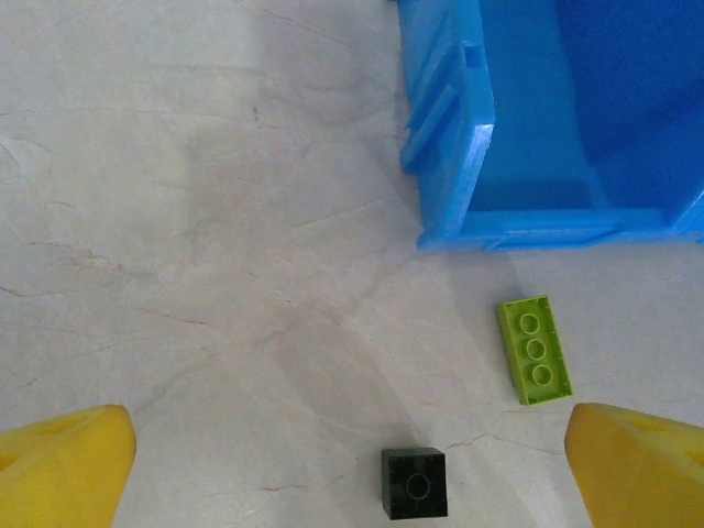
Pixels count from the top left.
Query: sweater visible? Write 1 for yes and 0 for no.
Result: 0
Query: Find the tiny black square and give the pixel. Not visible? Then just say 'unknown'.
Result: (415, 483)
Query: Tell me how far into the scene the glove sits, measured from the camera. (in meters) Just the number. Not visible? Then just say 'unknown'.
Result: unknown
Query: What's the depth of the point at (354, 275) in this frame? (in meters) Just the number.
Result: 0.273
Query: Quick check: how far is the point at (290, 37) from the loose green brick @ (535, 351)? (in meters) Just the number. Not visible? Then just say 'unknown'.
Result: 0.267
